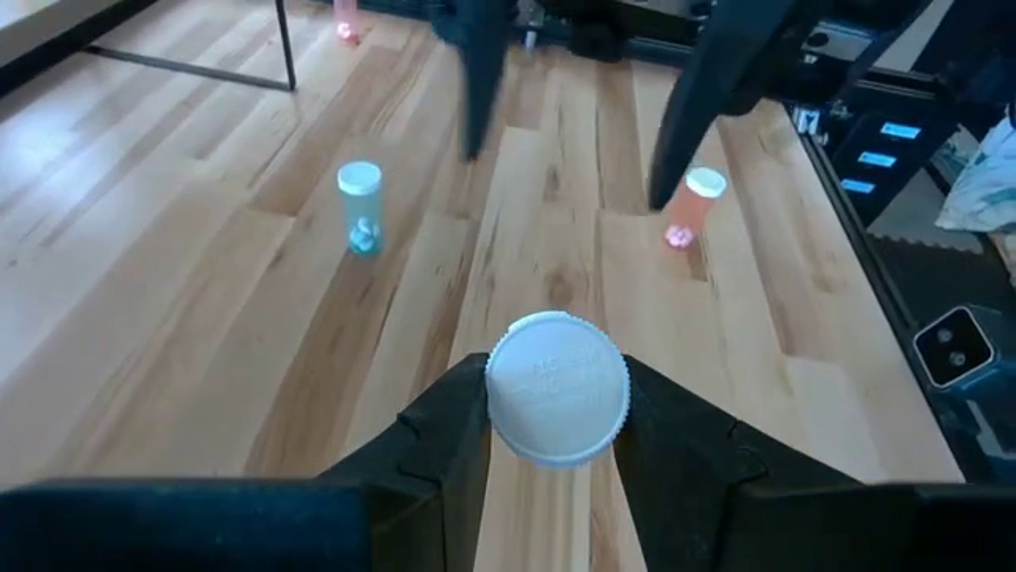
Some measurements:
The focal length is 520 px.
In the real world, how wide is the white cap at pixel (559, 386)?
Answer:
2.7 cm
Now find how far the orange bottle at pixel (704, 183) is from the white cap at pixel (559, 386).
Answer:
31.4 cm
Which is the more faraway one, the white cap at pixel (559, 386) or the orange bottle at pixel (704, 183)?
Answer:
the orange bottle
